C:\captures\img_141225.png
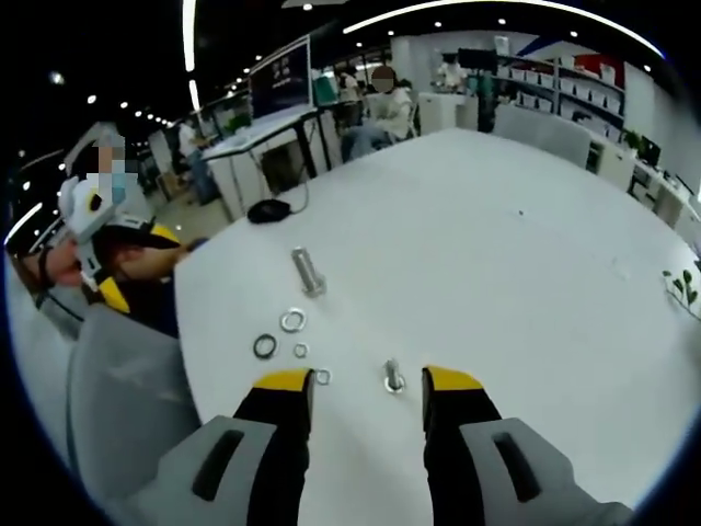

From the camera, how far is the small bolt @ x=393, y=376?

18.0 centimetres.

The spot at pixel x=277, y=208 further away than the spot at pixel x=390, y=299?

Yes.

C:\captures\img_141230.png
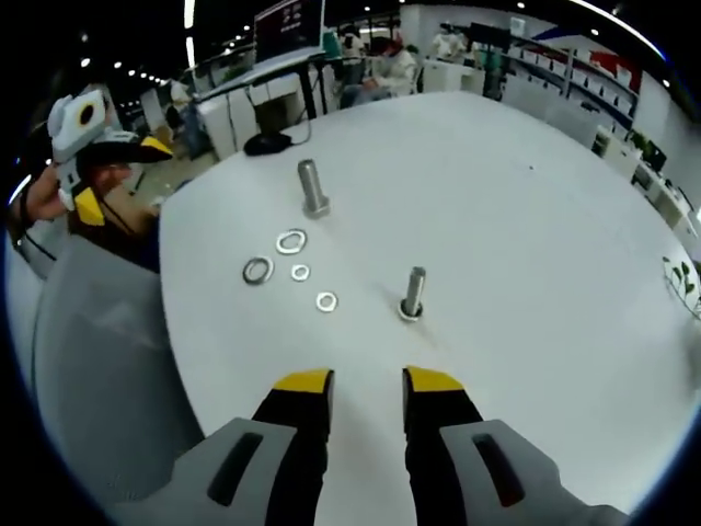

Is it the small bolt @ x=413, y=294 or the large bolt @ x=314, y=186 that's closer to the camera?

The small bolt.

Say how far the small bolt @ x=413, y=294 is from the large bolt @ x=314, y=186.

15.8 centimetres.

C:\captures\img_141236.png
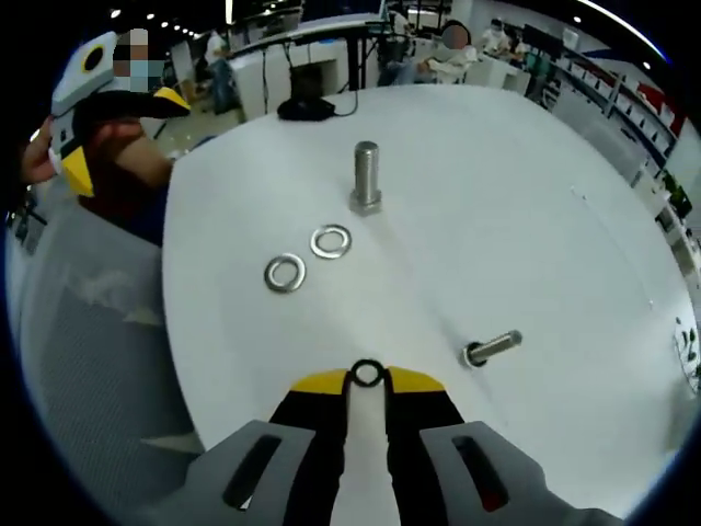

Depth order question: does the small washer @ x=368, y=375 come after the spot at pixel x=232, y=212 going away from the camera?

No.

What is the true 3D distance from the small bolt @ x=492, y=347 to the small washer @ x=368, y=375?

8.3 centimetres.

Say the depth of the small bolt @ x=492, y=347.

11.2 centimetres.

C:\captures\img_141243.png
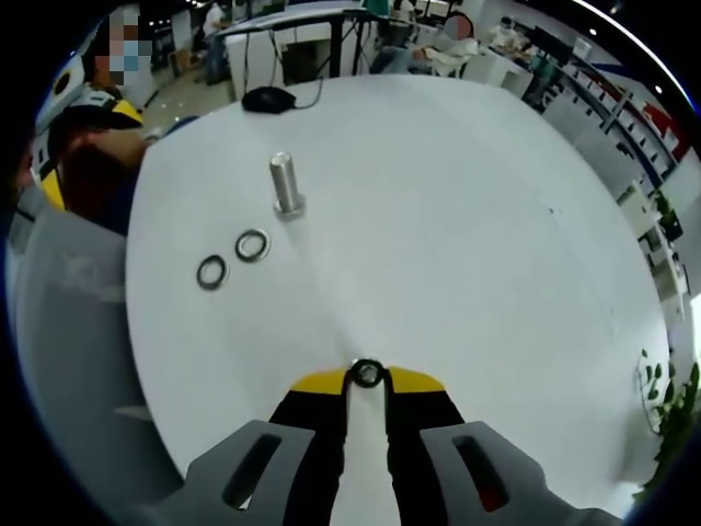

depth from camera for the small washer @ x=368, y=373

12.4 centimetres.

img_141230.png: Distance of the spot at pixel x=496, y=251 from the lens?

21.4 centimetres.

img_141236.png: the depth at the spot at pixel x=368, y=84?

168.9 centimetres.

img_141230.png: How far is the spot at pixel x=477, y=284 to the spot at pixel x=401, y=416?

13.2 centimetres.

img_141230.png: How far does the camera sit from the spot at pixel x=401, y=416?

13.7 centimetres.

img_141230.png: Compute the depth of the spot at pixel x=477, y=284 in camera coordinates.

19.4 centimetres.

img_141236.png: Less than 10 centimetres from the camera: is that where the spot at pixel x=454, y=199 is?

No.

